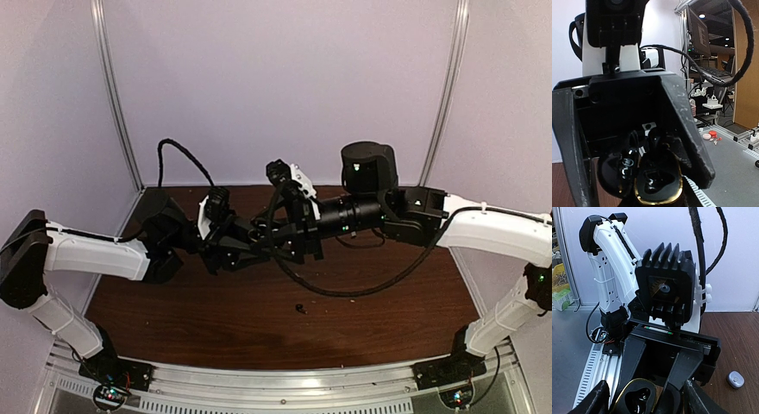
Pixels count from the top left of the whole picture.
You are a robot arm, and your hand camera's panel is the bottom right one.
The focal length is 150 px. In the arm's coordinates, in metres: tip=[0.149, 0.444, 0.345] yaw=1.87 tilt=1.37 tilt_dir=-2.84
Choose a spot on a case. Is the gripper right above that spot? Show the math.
Case: pixel (638, 397)
Where the gripper would land: (646, 387)
Gap right in the picture ≈ -0.005 m
Gap up in the picture ≈ -0.009 m
Picture right, in the arm's axes = (cos(yaw), sin(yaw)) = (cos(1.87), sin(1.87)) = (-0.295, 0.956)
Picture up, in the arm's axes = (-sin(yaw), cos(yaw)) = (-0.956, -0.295)
Move = gap right · picture right + gap up · picture up = -0.005 · (-0.295, 0.956) + (-0.009) · (-0.956, -0.295) = (0.010, -0.002) m
Target = tip + move = (0.149, 0.444) + (0.010, -0.002) = (0.159, 0.442) m
Distance to move = √(0.010² + (-0.002)²) = 0.010 m
Lined up (within 0.02 m)? 0.010 < 0.02, so yes
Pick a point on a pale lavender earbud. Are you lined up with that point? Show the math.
Pale lavender earbud: pixel (735, 379)
Where the gripper would land: (646, 387)
Gap right in the picture ≈ 0.276 m
Gap up in the picture ≈ 0.126 m
Picture right, in the arm's axes = (cos(yaw), sin(yaw)) = (cos(1.87), sin(1.87)) = (-0.295, 0.956)
Picture up, in the arm's axes = (-sin(yaw), cos(yaw)) = (-0.956, -0.295)
Move = gap right · picture right + gap up · picture up = 0.276 · (-0.295, 0.956) + 0.126 · (-0.956, -0.295) = (-0.202, 0.227) m
Target = tip + move = (0.149, 0.444) + (-0.202, 0.227) = (-0.053, 0.671) m
Distance to move = √((-0.202)² + 0.227²) = 0.304 m
Lined up (within 0.02 m)? 0.304 ≥ 0.02, so no
